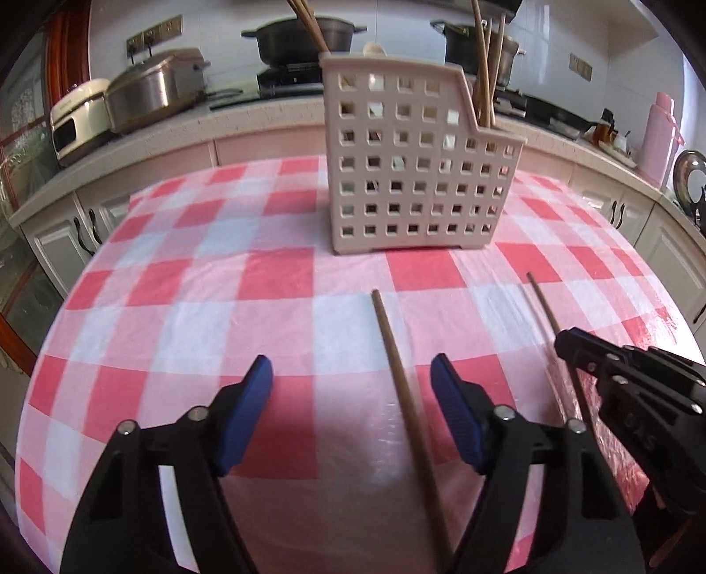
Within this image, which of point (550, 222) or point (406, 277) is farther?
point (550, 222)

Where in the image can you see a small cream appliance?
(79, 115)

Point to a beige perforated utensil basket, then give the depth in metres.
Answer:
(410,176), 0.171 metres

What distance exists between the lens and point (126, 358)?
14.1cm

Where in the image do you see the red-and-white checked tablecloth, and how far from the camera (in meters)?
(274, 277), 0.199 meters

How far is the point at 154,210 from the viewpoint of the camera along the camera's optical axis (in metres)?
0.296

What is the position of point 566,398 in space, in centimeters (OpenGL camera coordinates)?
(13.8, -7.0, -12.5)

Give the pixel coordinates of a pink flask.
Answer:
(659, 132)

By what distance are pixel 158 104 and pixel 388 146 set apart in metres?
0.670

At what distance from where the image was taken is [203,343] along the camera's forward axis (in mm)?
156

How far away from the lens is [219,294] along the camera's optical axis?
18.6 cm

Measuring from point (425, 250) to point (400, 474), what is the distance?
0.172 m

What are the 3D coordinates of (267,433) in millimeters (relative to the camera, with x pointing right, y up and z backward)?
(-43, -72, -120)

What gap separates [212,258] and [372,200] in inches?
5.70

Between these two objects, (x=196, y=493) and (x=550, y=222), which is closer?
(x=196, y=493)

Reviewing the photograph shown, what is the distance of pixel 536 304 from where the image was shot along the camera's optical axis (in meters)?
0.181

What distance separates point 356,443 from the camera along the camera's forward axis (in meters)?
0.118

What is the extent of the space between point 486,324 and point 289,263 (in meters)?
0.153

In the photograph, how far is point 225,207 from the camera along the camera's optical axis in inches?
11.09

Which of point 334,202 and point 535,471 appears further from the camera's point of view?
point 334,202

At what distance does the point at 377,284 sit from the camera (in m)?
0.195
